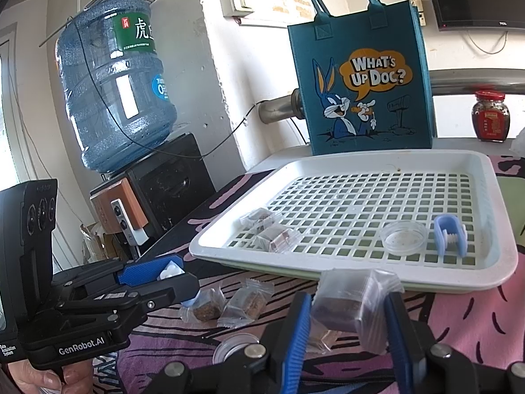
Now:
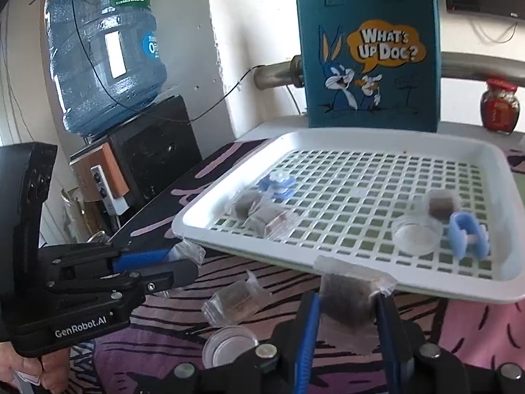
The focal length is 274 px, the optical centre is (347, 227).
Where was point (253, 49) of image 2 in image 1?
[255, 86]
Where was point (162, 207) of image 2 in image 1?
[179, 236]
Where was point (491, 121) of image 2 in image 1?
[484, 131]
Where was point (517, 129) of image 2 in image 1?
[510, 135]
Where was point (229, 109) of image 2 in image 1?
[238, 144]
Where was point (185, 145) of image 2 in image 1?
[199, 179]
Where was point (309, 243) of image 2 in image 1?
[309, 255]
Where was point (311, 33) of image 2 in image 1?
[306, 67]
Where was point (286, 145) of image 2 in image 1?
[290, 173]
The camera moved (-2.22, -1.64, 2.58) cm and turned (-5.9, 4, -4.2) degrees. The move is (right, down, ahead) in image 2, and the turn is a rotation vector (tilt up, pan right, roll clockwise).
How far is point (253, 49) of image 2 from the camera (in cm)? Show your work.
In image 1: (255, 86)
Lens distortion: too large to triangulate
Estimated depth: about 53.2 cm
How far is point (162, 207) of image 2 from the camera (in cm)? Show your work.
In image 1: (179, 236)
Lens distortion: too large to triangulate
Estimated depth: about 32.5 cm
